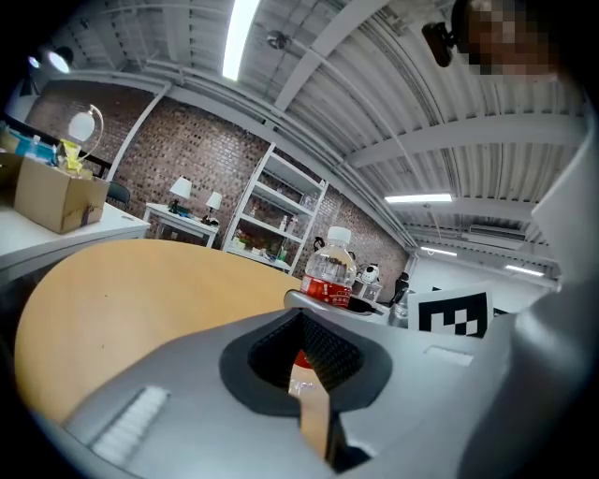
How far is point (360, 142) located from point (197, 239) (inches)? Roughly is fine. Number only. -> 122
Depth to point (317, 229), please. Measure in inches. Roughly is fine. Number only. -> 111
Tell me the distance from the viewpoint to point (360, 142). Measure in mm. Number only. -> 2059
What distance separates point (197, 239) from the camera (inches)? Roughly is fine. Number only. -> 74
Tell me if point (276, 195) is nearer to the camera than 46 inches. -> No
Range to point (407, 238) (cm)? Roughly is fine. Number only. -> 408
